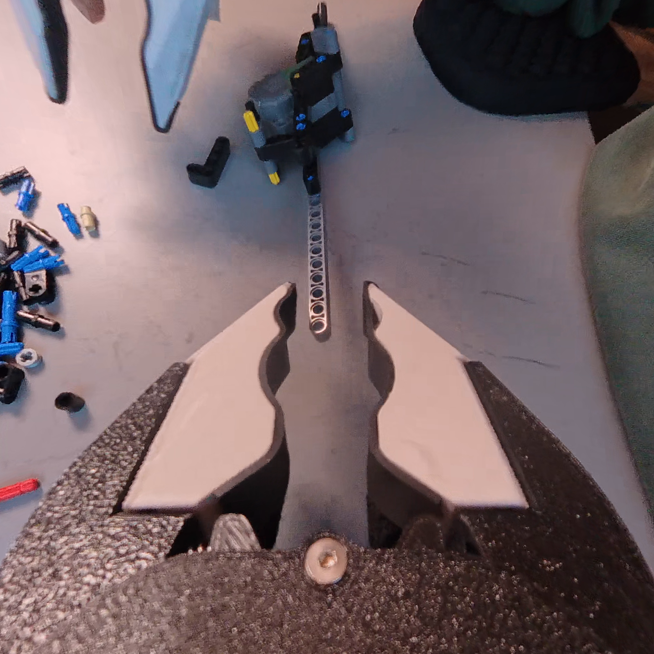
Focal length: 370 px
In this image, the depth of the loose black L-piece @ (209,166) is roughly 20.0 cm.
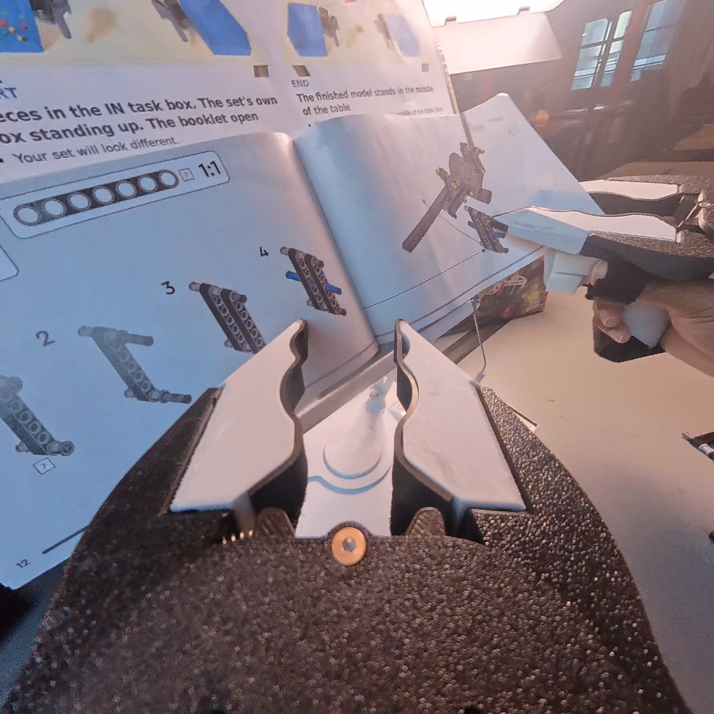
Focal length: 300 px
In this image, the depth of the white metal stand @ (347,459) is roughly 30.8 cm.
